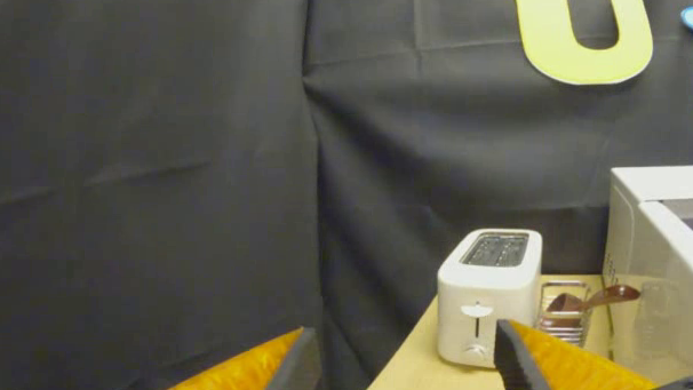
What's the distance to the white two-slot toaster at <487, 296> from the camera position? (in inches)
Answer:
That's 16.8 in.
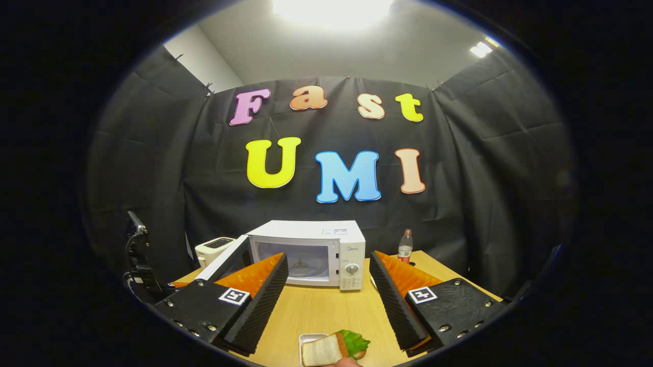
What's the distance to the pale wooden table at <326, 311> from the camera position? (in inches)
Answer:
That's 13.9 in.
